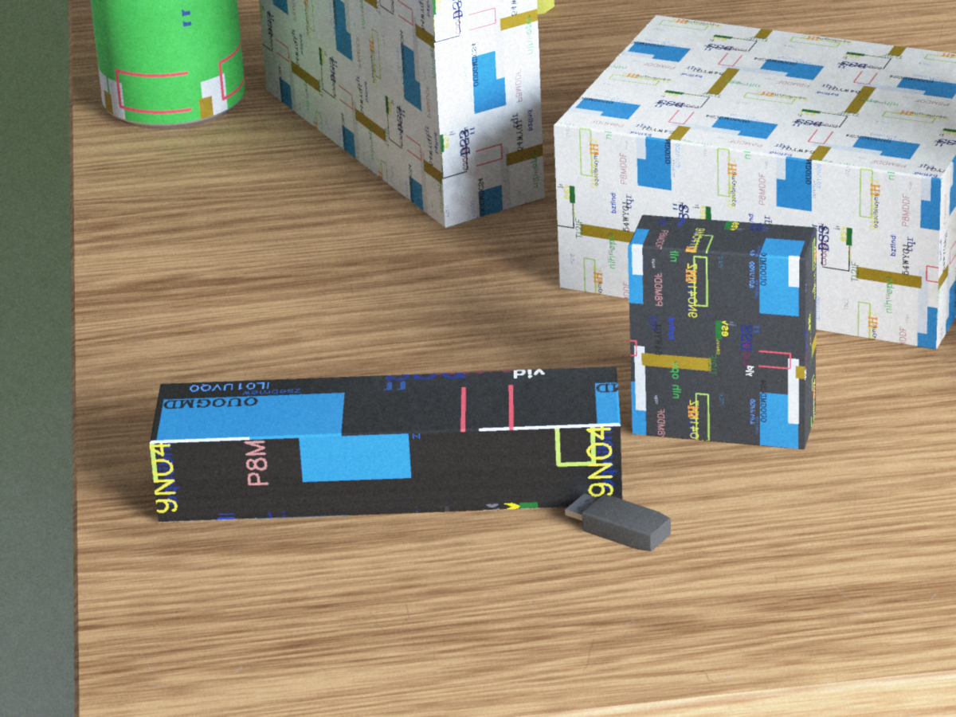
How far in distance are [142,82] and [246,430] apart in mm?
376

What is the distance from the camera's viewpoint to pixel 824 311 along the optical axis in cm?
139.5

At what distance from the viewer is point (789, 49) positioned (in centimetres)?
146.3

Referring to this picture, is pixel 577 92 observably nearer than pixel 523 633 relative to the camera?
No

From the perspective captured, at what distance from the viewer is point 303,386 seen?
4.269 ft

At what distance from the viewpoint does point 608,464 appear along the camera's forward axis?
1.273m

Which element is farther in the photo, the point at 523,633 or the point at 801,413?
the point at 801,413

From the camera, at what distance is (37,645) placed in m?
2.405

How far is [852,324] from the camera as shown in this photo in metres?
1.392

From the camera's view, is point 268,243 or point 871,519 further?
point 268,243

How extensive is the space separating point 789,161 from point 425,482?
22.4cm

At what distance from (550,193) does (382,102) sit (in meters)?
0.093

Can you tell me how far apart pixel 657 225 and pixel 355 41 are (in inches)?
11.25

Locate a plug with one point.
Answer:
(621, 521)

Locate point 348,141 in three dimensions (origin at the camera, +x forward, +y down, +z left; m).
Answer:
(1.575, -0.108, 0.064)

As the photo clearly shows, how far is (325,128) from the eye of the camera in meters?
1.596

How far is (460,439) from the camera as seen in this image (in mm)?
1267

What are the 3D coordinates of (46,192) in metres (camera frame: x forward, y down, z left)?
(3.084, -0.162, 0.420)
